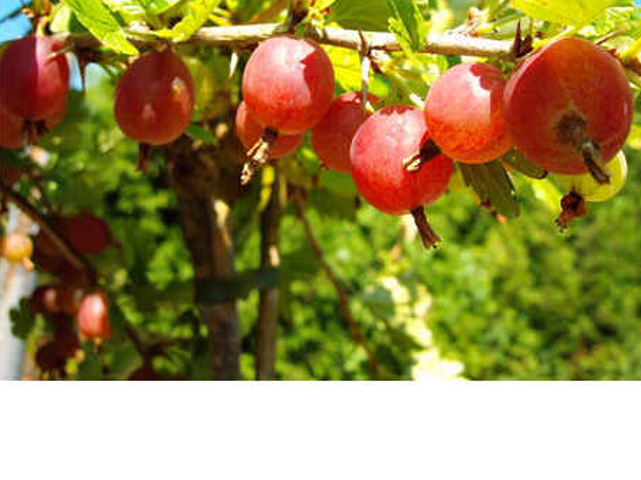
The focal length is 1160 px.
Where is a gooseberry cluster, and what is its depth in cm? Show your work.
Pixel: (447, 128)
Edge pixels: (237, 122), (628, 122)
Apparent size = 628 − 237 = 391 px
True size ≈ 6.2 cm
Distance from the camera = focal length × true size ÷ apparent size = 1160 × 6.2 ÷ 391 = 18.4 cm
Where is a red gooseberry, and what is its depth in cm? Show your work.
Pixel: (569, 108)
Edge pixels: (556, 40), (582, 173)
Apparent size = √((582 − 556)² + (173 − 40)²) = 136 px
True size ≈ 2.0 cm
Distance from the camera = focal length × true size ÷ apparent size = 1160 × 2.0 ÷ 136 = 17.1 cm
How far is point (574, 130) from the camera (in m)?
0.17
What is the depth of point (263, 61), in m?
0.20
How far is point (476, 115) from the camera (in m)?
0.18
